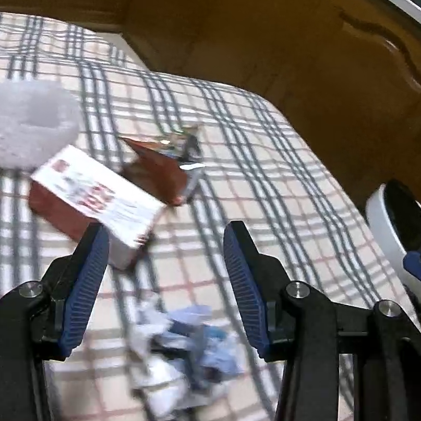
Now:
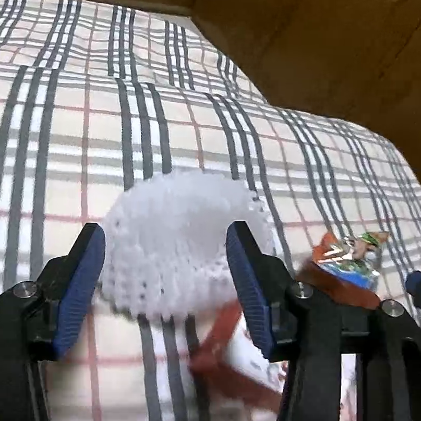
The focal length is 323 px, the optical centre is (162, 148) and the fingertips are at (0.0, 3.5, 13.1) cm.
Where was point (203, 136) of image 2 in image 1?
[62, 82]
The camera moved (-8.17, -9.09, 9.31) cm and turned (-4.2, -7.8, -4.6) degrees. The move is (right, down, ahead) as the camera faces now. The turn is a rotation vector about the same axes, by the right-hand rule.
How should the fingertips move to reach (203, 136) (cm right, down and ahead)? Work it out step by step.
Match in image 1: (62, 82)
Lens distortion: too large to triangulate
Depth by eye ≈ 23.1 cm
Right of the camera = (x - centre x) × depth / focal length = (203 - 162) × 23.1 / 323 = 2.9 cm
Down from the camera = (y - centre y) × depth / focal length = (136 - 148) × 23.1 / 323 = -0.9 cm
From the fingertips = (right, down, depth) - fingertips = (2.9, -0.9, 23.1) - (0.0, 3.5, 13.1) = (2.9, -4.4, 10.0) cm
Between the fingers? no
